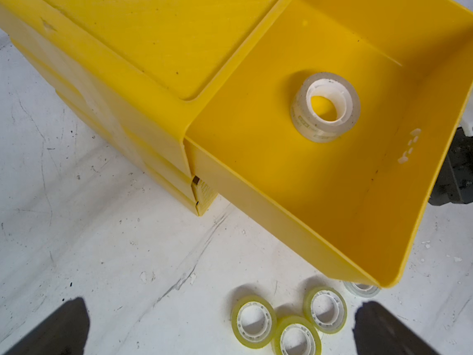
**Say whether the yellow-green tape roll at (323, 304) is less than 440 millimetres from the pincer tips. Answer in JSON.**
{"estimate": true}

